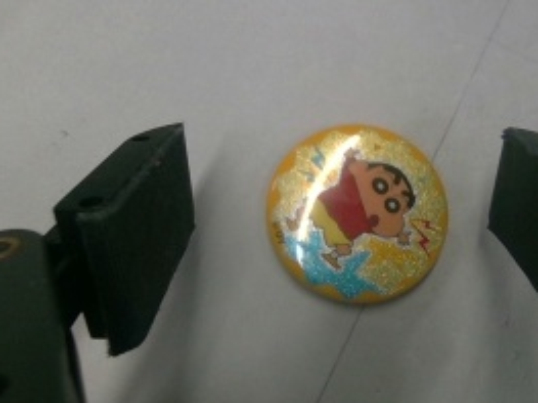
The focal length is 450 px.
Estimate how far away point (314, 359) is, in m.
0.101
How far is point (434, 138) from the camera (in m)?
0.118
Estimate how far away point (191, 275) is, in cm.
10.5
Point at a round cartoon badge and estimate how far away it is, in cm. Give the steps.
Pixel: (356, 195)
Endpoints: (266, 213), (446, 213)
Apparent span = 446 - 266 = 180 px
True span ≈ 4.3 cm
Distance from the camera = focal length × true span / apparent span = 450 × 4.3 / 180 = 10.8 cm
